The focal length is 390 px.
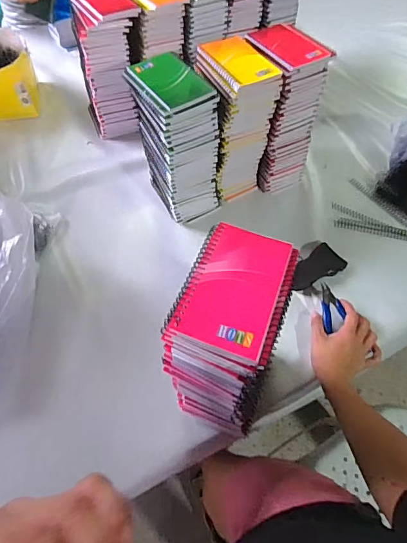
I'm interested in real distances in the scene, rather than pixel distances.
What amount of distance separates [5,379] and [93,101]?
0.553 m

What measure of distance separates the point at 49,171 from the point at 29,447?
518mm

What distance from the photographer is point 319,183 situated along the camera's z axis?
799 mm

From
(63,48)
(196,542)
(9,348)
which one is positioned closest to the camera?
(9,348)

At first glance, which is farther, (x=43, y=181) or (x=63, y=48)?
(x=63, y=48)

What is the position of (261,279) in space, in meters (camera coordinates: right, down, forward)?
(0.056, 0.005, 0.380)

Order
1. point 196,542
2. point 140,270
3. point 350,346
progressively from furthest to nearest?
point 196,542
point 140,270
point 350,346

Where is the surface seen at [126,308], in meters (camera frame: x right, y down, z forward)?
(-0.121, 0.054, 0.639)

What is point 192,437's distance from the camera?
0.556 meters

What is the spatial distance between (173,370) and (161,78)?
0.400 m

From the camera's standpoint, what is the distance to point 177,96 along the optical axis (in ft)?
1.736

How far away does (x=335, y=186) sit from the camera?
0.800 metres

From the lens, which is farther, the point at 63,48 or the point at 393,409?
the point at 63,48

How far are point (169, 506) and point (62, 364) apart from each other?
2.519 feet

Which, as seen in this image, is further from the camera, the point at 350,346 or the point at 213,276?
the point at 350,346

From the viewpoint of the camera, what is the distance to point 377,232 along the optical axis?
0.729 m

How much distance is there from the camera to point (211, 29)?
2.486 feet

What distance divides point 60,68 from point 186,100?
0.642 metres

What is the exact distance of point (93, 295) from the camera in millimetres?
648

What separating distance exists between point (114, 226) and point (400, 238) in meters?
0.537

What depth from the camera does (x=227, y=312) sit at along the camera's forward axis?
36.1cm

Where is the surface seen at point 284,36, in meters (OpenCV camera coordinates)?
(0.138, -0.396, 0.613)

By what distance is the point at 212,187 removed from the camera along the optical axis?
708 millimetres
